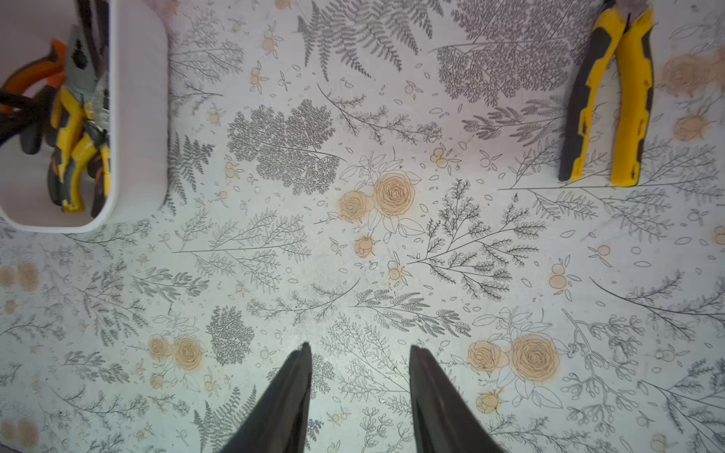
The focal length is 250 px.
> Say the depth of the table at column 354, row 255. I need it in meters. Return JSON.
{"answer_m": 0.256}
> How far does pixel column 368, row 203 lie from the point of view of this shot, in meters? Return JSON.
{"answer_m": 0.252}
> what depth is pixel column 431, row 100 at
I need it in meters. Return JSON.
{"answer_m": 0.239}
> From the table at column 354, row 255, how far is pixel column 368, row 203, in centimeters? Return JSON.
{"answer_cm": 5.1}
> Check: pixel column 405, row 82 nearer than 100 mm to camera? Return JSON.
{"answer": false}
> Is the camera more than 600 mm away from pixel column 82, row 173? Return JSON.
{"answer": false}
